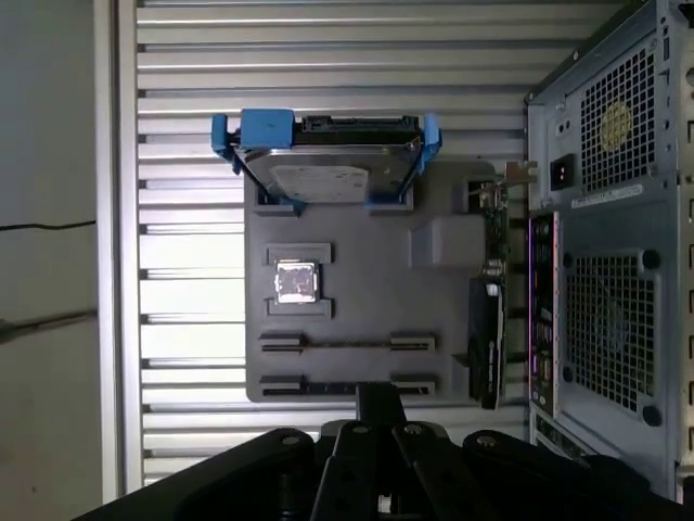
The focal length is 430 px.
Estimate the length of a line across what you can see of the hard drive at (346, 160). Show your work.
Actual size ≈ 11.4 cm
Endpoints: (219, 155), (424, 164)
Size in pixels = √((424 − 219)² + (164 − 155)²) = 205 px
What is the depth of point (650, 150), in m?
0.243
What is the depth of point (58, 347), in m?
1.167
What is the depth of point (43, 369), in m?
1.166
